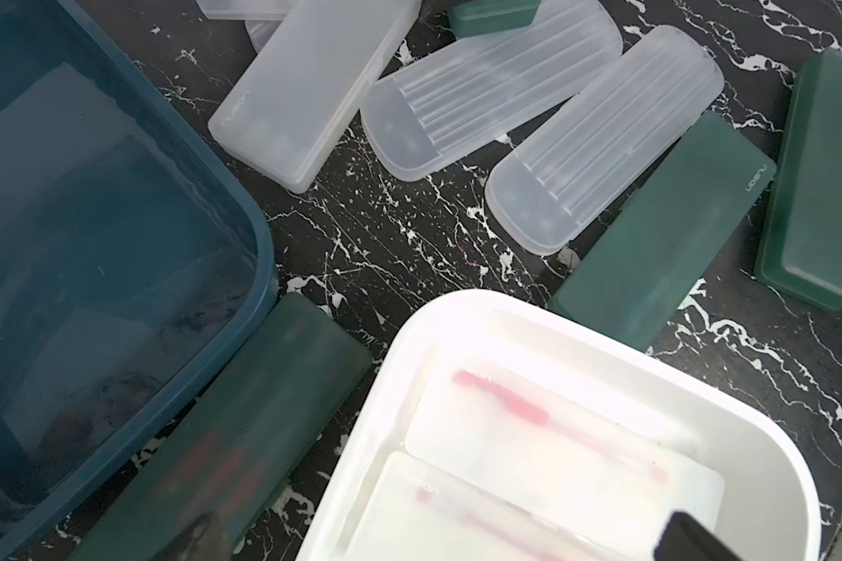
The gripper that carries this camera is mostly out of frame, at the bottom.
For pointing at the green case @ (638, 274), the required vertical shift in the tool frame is down.
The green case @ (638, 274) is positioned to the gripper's right.
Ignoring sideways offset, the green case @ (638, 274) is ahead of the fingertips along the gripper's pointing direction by 21.9 cm.
